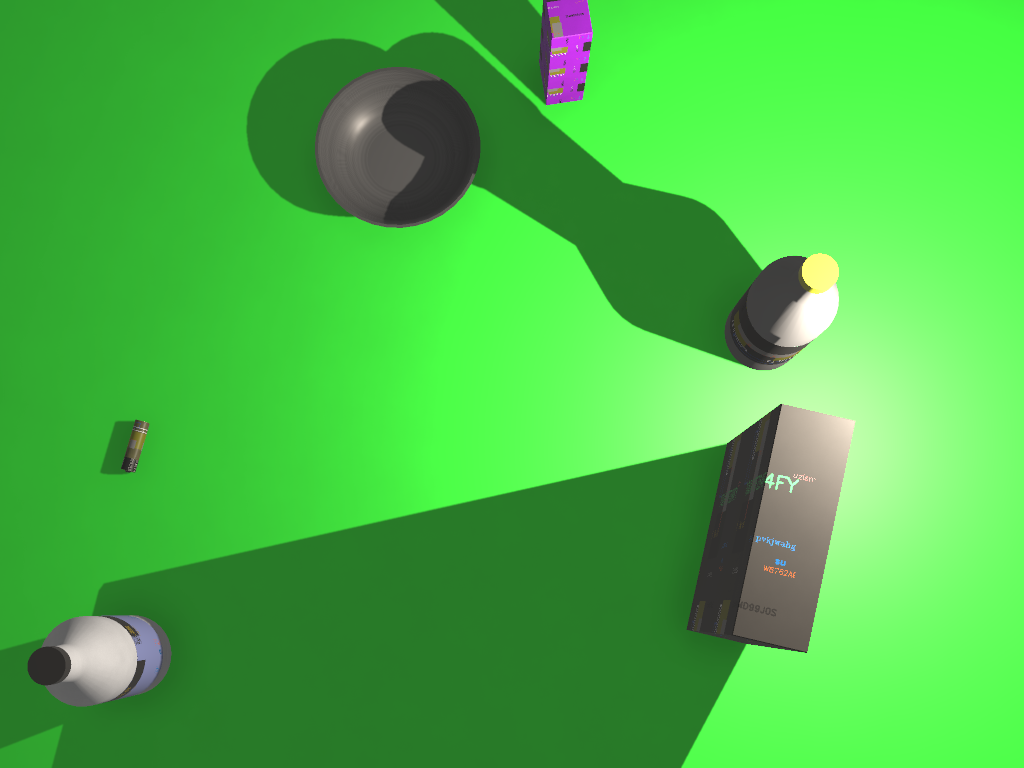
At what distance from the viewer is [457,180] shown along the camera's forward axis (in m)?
1.64

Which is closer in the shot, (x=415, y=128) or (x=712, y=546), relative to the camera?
(x=712, y=546)

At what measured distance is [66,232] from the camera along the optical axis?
165.3 centimetres

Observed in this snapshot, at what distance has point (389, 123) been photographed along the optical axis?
5.461 feet

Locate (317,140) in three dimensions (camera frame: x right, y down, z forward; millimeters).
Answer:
(-189, -237, 1617)

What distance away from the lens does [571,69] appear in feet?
5.15

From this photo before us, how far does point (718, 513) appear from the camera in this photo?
156.1 cm

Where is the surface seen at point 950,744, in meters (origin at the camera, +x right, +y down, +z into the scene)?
(0.420, 0.345, 1.590)

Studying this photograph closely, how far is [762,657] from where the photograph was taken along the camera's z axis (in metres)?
1.60

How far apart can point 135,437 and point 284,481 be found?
150mm

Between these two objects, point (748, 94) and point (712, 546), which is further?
point (748, 94)

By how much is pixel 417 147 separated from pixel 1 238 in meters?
0.42

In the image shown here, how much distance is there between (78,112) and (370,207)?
0.31m

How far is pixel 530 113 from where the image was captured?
1.67 meters

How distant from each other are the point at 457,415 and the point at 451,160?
25.5 cm

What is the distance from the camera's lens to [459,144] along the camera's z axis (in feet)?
5.41
